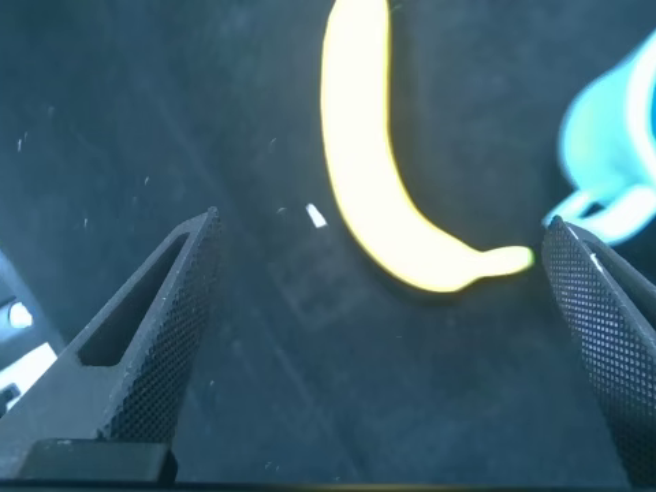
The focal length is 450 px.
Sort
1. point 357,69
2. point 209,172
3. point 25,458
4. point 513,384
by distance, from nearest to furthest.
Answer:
point 25,458 → point 357,69 → point 513,384 → point 209,172

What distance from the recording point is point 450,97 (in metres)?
0.25

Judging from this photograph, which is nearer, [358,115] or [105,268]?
[358,115]

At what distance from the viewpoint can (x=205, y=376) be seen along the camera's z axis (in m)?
0.28

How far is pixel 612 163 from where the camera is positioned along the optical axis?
0.560 feet

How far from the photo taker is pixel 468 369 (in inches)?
10.04

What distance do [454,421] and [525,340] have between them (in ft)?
0.21

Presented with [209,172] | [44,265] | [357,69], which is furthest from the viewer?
[44,265]

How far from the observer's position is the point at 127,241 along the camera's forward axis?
286 mm

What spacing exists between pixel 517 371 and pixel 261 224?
0.17m

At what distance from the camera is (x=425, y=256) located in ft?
0.75

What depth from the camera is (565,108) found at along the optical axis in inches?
9.32

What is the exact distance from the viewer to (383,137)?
0.23m

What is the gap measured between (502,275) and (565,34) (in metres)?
0.14

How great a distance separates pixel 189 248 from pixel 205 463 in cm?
23.0

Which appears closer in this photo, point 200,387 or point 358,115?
point 358,115

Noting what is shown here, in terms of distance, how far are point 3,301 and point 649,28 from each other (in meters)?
0.46

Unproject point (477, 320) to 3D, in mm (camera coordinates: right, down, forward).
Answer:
(87, 43, 253)

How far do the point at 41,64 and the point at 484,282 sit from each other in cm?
30.3

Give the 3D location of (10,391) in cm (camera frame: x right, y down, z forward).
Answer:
(-23.2, 10.7, 33.2)

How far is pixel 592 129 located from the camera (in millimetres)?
187

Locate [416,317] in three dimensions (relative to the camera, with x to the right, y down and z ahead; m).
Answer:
(0.052, 0.042, 0.259)

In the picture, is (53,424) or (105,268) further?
(105,268)
